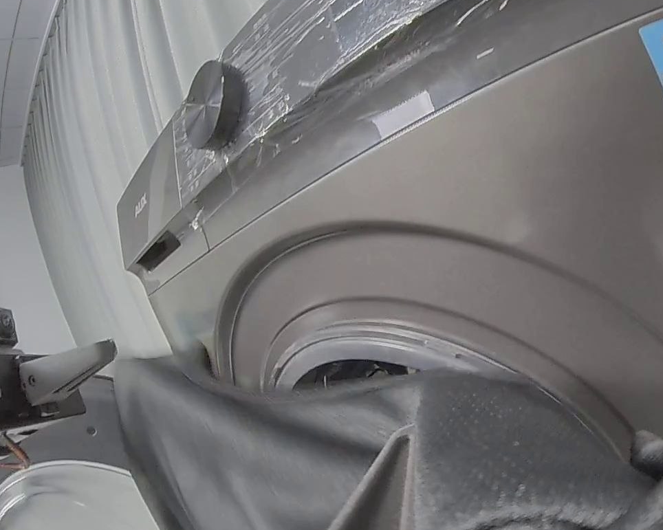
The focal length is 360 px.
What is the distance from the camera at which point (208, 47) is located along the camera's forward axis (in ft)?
3.242

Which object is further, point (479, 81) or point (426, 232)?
point (426, 232)

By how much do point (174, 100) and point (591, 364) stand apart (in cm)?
134.9

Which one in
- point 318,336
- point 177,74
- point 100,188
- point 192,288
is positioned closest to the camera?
point 318,336

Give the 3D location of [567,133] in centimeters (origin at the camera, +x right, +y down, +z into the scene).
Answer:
(9.1, -5.2, 11.4)

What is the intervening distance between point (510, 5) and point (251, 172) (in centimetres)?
17.9

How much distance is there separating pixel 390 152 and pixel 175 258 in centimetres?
26.5

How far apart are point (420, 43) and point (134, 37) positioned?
64.66 inches

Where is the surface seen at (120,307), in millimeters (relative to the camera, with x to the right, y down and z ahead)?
(-1317, 269, 2143)

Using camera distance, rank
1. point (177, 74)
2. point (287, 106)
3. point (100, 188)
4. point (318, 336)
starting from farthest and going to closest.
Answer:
point (100, 188) → point (177, 74) → point (318, 336) → point (287, 106)

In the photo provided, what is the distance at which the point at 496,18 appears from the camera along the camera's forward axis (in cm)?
11.4

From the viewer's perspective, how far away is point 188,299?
36.3 centimetres

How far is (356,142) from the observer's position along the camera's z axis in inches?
6.96

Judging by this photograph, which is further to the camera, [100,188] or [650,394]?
[100,188]

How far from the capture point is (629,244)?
0.364 feet

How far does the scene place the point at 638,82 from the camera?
0.293ft

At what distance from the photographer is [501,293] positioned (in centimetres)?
16.2

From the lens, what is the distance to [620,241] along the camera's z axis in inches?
4.45

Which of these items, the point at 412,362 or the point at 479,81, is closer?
the point at 479,81

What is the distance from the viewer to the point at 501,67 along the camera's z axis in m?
0.121

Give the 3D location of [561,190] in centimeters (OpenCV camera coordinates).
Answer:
(9.3, -3.0, 12.3)

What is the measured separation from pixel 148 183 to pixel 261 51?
206 millimetres

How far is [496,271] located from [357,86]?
11.4 centimetres
